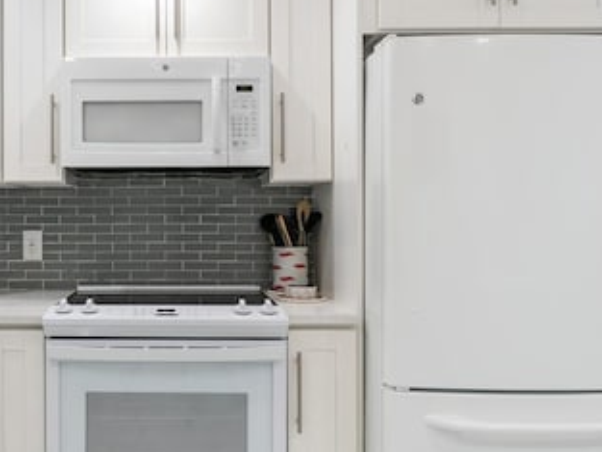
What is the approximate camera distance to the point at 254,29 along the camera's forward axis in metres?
2.41

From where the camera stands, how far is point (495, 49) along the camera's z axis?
6.34 feet

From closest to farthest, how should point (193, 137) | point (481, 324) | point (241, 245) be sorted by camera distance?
point (481, 324) → point (193, 137) → point (241, 245)

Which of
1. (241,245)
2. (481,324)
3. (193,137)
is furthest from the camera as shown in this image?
(241,245)

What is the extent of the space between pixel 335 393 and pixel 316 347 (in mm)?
155

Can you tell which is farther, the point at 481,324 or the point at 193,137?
the point at 193,137

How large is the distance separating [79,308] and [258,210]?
905 millimetres

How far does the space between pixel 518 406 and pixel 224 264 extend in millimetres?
1202

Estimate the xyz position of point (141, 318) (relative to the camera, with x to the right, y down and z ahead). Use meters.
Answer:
(-0.49, 0.28, 1.99)

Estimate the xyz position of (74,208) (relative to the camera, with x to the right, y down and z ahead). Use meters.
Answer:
(-0.92, -0.07, 2.60)

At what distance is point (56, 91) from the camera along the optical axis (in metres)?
2.30

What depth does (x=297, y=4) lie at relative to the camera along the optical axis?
2.43 m

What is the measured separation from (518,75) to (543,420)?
938mm

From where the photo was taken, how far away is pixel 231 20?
2.39 metres

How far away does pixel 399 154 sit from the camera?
6.29 ft

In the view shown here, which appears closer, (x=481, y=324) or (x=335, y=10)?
(x=481, y=324)

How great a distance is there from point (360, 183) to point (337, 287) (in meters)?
0.47

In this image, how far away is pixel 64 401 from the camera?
197 centimetres

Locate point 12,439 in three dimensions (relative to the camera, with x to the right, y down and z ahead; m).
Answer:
(-0.90, 0.67, 1.97)

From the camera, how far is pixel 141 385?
200 centimetres

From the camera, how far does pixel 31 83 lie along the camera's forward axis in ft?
7.51

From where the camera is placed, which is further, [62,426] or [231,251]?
[231,251]

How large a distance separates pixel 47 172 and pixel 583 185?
170 cm
